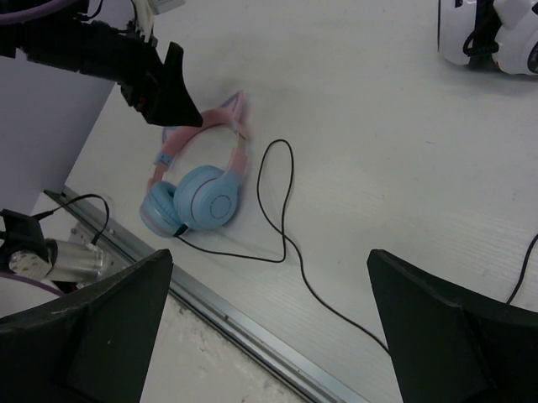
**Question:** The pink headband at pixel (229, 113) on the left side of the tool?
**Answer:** yep

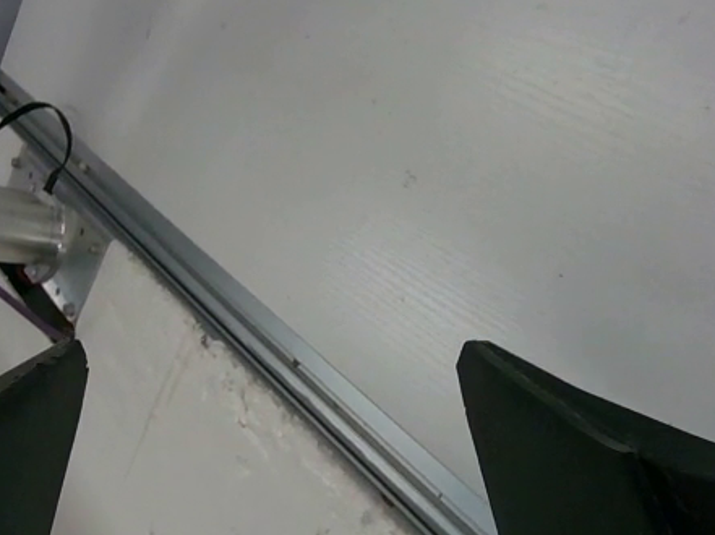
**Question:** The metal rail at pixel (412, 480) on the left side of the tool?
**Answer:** nope

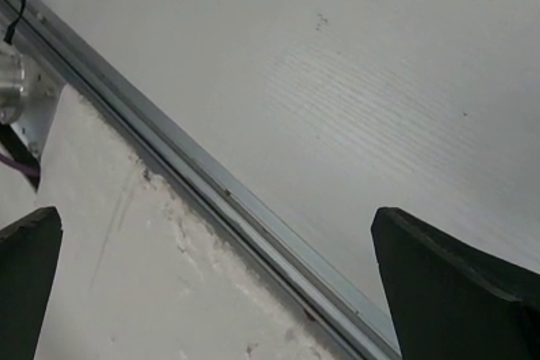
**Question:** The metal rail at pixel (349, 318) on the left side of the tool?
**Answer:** nope

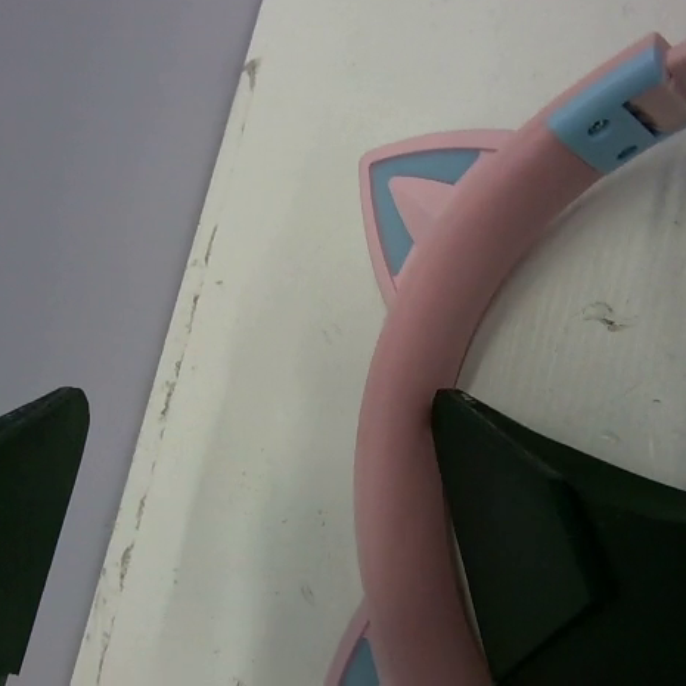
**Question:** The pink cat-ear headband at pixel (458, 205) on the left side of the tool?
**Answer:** nope

